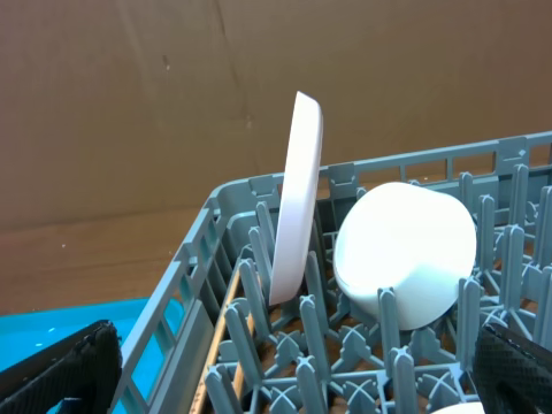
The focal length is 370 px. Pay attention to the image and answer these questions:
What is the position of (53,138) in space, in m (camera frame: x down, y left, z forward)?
(-0.118, 0.383, 0.659)

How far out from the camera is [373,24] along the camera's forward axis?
0.513 meters

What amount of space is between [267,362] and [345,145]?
0.378 meters

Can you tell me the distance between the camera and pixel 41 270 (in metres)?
0.579

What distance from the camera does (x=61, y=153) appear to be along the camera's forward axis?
669 mm

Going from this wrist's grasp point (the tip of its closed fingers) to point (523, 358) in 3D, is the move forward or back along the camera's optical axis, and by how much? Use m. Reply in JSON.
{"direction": "back", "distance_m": 0.022}

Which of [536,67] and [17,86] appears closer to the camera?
[536,67]

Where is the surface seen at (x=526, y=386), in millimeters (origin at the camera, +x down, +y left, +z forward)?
(36, -50, 72)

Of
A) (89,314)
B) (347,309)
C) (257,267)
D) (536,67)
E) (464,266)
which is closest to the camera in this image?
(464,266)

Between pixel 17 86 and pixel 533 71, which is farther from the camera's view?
pixel 17 86

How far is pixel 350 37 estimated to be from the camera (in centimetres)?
52.4

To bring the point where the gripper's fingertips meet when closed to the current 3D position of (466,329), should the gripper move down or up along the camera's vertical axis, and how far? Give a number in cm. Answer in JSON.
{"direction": "down", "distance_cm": 4.9}

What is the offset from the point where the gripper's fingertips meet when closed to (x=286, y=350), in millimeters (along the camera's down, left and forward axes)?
(80, -4, 204)

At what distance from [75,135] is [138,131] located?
0.115m

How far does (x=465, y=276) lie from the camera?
248 mm

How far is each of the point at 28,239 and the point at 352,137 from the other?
61.0 cm

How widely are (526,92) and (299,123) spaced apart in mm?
448

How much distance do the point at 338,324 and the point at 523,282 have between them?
16.3 cm

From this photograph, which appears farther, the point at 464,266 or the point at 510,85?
the point at 510,85

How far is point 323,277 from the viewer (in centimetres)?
33.7

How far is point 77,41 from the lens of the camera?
1.900ft

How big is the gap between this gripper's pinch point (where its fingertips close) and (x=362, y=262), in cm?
19.7

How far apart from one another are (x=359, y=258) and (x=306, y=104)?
0.125m

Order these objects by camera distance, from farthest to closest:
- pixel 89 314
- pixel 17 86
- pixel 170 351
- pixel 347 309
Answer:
pixel 17 86, pixel 89 314, pixel 347 309, pixel 170 351

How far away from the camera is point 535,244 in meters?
0.336

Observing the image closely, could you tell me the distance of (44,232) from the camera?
0.721 metres

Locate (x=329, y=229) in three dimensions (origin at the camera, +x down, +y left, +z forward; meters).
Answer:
(0.028, -0.066, 0.458)
